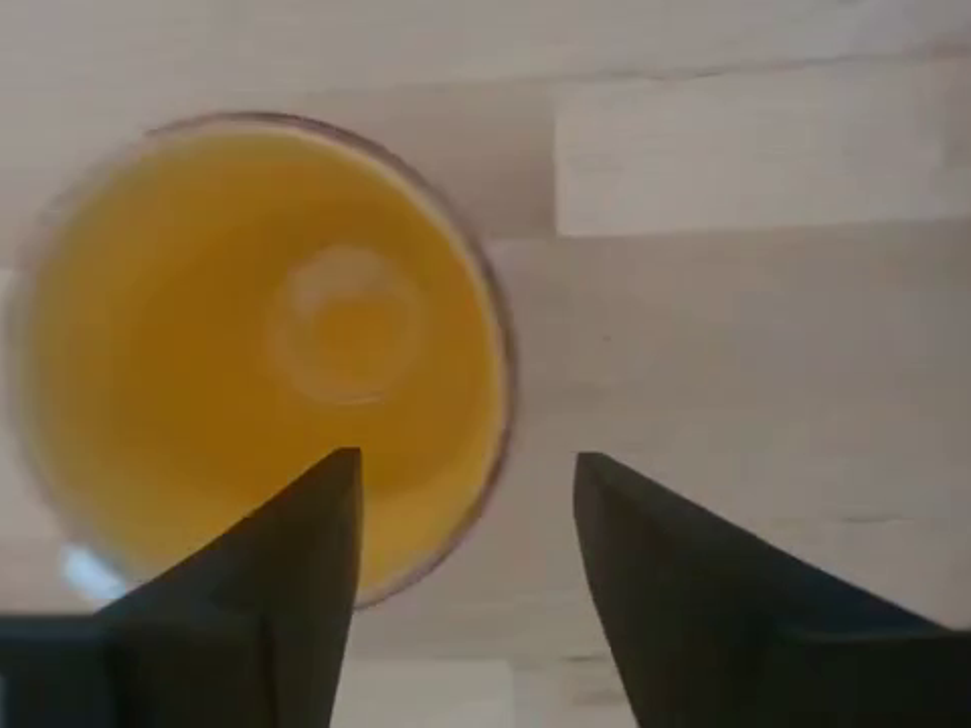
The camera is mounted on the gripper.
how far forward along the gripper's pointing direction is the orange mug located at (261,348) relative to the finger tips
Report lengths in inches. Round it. Around 3 in forward.
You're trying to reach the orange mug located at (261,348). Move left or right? My answer: left.
